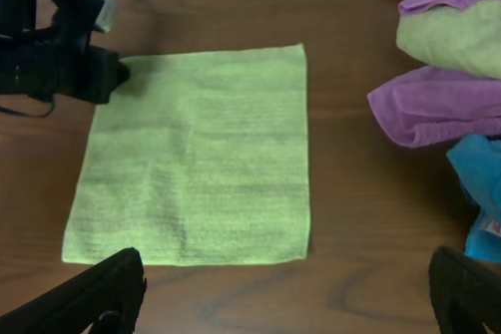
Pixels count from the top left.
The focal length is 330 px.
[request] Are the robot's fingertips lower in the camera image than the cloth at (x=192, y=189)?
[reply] Yes.
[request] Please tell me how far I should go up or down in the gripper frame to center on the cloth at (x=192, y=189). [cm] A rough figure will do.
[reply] Down: 14 centimetres.
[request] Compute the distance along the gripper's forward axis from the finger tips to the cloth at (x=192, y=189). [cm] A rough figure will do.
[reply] 27 centimetres.
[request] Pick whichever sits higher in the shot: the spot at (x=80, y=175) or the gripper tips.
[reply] The spot at (x=80, y=175).
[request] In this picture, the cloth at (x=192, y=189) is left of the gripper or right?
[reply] Left.
